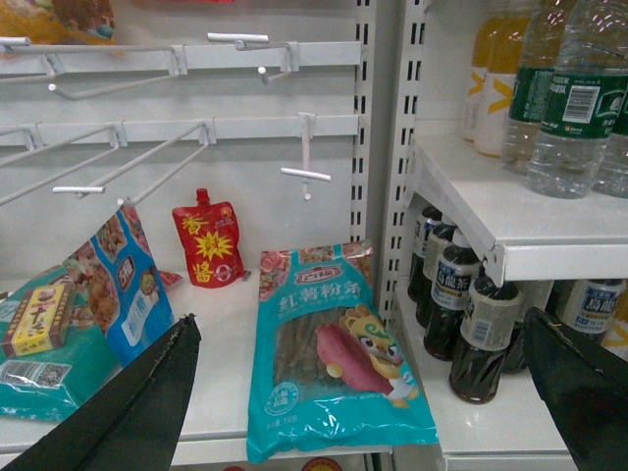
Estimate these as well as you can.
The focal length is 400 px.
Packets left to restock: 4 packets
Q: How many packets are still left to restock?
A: There are 4 packets left to restock.
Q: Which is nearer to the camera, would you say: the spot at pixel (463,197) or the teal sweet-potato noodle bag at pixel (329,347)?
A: The spot at pixel (463,197)
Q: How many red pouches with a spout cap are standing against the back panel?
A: Just one
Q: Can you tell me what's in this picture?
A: White shelving holds colourful food packets and a red pouch on the left, with bottled drinks on the right and dark gripper fingers at the bottom edges.
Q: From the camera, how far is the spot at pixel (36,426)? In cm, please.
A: 45.2cm
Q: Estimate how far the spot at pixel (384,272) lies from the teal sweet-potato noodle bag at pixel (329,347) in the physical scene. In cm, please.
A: 31.0cm
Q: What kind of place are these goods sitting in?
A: They are on white store-style display shelves with metal hooks at the back.
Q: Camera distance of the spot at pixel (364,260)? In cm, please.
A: 68.6cm
